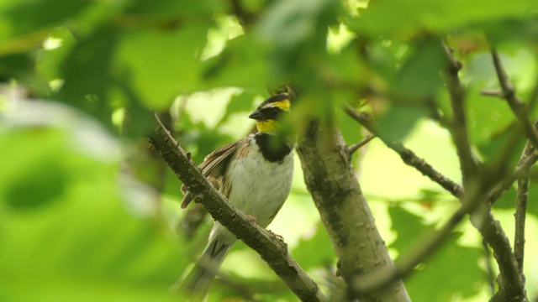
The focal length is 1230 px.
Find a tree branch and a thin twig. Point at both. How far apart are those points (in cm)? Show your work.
Tree branch: at (460, 120), depth ≈ 76.0 cm
Thin twig: at (446, 229), depth ≈ 74.6 cm
Gap across the image ≈ 6.7 cm
Depth gap = 76.0 - 74.6 = 1.4 cm
Total distance = √(gap across the image² + depth gap²) = √(6.7² + 1.4²) = 6.8 cm
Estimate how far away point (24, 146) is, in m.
0.659
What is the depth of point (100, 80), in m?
0.737
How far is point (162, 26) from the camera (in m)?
0.742
